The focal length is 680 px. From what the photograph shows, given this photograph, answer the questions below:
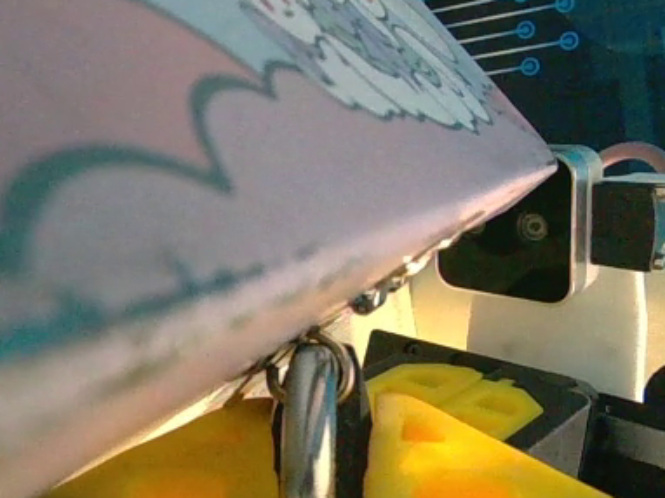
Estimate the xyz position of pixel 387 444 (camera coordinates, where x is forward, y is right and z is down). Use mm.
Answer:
(79, 6, 22)

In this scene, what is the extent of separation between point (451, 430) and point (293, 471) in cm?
2.2

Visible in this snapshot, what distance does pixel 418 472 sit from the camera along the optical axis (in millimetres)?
73

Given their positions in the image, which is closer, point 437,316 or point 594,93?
point 437,316

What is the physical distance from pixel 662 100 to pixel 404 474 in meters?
0.650

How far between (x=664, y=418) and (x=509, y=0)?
57.7 cm

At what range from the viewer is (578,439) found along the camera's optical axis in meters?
0.156

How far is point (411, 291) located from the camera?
1.704ft

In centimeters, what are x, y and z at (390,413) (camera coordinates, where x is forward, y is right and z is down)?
(8.6, 0.7, 2.0)

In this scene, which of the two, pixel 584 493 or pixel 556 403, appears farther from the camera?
pixel 556 403

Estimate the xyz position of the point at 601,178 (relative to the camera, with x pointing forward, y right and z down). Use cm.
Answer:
(18.8, 7.4, -2.0)

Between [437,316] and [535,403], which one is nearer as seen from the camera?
[535,403]

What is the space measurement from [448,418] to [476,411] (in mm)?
74

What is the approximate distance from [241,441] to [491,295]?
5.54 inches

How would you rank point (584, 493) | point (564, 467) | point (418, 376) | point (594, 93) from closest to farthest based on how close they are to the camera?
point (584, 493) < point (564, 467) < point (418, 376) < point (594, 93)

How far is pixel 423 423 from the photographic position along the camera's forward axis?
0.276 ft

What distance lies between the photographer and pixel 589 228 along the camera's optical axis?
0.188 meters

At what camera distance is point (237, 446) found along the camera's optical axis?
7.8cm

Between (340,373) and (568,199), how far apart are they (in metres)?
0.125

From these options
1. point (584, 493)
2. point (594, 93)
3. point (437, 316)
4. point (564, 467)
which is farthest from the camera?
point (594, 93)

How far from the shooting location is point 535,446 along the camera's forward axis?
13.9 cm

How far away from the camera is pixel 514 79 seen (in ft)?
2.207

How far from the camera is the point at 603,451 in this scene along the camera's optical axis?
183 millimetres
